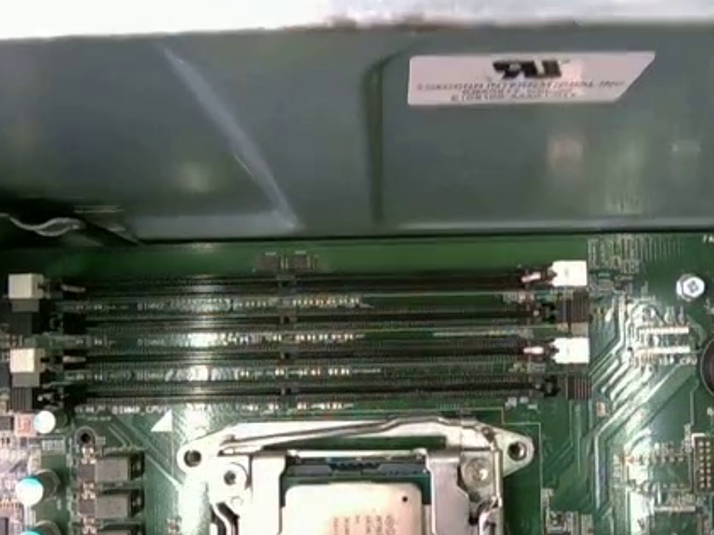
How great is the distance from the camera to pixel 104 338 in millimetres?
197

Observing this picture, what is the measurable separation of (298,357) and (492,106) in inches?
4.44

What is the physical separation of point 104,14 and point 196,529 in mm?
170

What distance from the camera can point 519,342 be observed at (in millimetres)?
190

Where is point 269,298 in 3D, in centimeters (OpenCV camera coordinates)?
(-2.5, 0.9, 19.7)

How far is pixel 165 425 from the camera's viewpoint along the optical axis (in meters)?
0.195

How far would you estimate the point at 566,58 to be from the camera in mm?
83

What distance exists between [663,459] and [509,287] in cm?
6.8

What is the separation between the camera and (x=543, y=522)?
0.613ft

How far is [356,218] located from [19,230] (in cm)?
9.4

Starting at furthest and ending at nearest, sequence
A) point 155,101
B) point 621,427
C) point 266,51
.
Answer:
point 621,427, point 155,101, point 266,51

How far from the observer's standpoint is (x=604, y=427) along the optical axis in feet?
0.621

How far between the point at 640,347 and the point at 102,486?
0.531ft

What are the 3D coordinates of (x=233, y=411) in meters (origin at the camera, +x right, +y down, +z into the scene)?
(-0.036, 0.042, 0.194)

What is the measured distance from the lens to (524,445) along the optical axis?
0.620 feet

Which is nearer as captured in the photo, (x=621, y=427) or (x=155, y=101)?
(x=155, y=101)

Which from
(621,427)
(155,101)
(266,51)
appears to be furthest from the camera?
(621,427)

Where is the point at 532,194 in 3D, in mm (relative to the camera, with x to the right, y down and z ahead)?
(41, -17, 156)

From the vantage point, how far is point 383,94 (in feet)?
0.309

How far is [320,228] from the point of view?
0.189 meters

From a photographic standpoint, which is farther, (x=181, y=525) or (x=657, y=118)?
(x=181, y=525)

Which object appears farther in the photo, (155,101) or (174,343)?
(174,343)

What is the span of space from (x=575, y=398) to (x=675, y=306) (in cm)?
4.1
